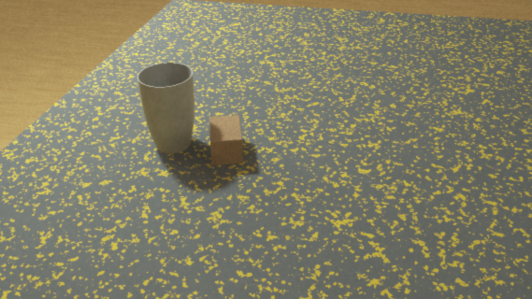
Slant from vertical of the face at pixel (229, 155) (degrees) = 0
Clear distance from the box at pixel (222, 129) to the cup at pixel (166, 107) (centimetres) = 2.5
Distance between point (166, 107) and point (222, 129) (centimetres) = 9.4
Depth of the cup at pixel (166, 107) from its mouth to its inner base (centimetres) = 12.3
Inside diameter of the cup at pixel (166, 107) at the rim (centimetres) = 8.2
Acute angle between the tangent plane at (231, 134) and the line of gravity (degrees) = 90
